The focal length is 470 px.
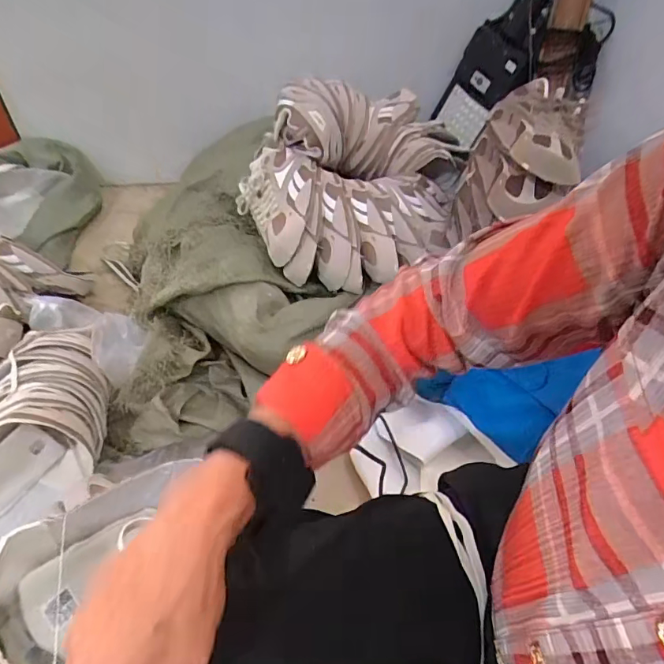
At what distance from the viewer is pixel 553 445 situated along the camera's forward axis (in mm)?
241

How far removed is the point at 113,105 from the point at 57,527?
98.7 cm

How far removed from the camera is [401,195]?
0.883 m

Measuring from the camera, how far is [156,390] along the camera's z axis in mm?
830

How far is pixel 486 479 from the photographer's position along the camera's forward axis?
1.507 feet

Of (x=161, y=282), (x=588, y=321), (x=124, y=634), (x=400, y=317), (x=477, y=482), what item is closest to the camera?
(x=124, y=634)

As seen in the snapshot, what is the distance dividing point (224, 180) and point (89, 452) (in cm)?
64.8

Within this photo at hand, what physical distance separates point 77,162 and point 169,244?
530mm

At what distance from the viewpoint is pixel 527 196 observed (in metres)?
0.704

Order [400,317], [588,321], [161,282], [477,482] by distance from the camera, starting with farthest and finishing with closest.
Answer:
[161,282] > [477,482] > [400,317] > [588,321]

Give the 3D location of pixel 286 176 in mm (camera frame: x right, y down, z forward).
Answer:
(-78, -266, 803)

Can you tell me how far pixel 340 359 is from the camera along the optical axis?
28.5 cm

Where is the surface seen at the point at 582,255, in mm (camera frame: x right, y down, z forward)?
(120, -37, 225)

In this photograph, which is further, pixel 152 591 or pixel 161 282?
pixel 161 282

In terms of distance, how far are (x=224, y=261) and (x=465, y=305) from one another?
0.618 m

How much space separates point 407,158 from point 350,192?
7.47 inches

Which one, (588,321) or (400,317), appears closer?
(588,321)

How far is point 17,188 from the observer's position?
1070 mm

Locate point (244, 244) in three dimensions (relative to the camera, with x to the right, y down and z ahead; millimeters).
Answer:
(-161, -159, 859)

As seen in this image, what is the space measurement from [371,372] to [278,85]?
30.99 inches

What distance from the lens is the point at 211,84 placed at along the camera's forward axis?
0.900 metres

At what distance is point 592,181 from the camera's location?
237 mm

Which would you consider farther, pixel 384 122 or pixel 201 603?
pixel 384 122
